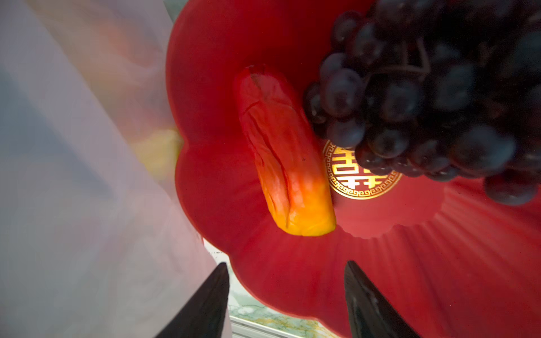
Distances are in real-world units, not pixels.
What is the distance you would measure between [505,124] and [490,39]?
0.029m

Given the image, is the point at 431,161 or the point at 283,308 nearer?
the point at 431,161

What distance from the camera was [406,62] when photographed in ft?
0.245

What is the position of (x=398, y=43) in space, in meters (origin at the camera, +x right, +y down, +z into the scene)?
(0.046, -0.044, 0.074)

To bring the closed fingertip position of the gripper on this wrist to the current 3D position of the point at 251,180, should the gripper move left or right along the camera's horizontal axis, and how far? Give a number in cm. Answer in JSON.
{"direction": "left", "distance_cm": 2.4}

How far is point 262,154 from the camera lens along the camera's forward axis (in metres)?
0.105

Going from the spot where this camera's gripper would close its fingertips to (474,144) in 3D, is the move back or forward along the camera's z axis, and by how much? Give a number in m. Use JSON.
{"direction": "back", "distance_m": 0.029}

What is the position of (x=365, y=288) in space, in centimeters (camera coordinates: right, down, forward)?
(3.0, 4.2, 6.9)

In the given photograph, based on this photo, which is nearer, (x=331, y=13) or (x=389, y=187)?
(x=331, y=13)

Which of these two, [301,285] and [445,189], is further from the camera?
[301,285]

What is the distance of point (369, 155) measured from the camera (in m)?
0.099

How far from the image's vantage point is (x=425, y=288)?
14.0cm

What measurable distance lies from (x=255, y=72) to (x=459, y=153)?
0.306 feet

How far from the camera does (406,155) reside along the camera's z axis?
0.089 m

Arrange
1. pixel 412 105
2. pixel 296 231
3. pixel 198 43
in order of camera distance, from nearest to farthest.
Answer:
pixel 412 105 → pixel 198 43 → pixel 296 231

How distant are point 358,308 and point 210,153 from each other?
114 mm

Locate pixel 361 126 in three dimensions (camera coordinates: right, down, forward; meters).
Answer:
(0.037, -0.017, 0.087)

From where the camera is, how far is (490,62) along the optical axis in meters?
0.066

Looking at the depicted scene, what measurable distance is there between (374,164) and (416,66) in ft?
0.150

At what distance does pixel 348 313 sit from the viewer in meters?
0.071

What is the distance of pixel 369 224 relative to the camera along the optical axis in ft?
0.530

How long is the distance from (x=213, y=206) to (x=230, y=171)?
27 mm

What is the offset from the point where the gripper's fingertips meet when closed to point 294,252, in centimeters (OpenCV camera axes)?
(1.2, 2.1, 7.2)

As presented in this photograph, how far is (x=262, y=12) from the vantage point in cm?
9.2

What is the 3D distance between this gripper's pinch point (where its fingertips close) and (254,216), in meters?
0.069

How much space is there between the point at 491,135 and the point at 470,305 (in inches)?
4.98

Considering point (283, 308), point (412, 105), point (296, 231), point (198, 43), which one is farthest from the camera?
point (283, 308)
